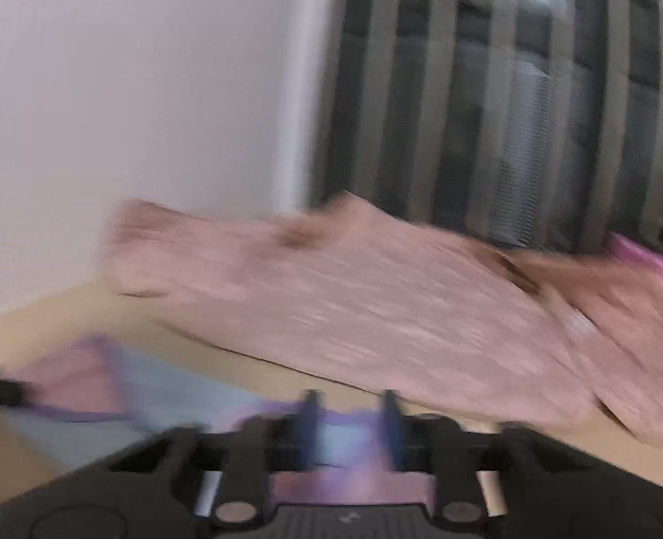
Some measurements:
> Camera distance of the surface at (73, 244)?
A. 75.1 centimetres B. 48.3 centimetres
B. 48.3 centimetres
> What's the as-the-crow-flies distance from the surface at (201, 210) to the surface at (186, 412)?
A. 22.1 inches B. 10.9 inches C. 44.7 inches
A. 22.1 inches
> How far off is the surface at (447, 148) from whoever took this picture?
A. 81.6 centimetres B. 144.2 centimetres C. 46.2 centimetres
A. 81.6 centimetres
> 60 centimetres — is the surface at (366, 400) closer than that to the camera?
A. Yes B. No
A. Yes
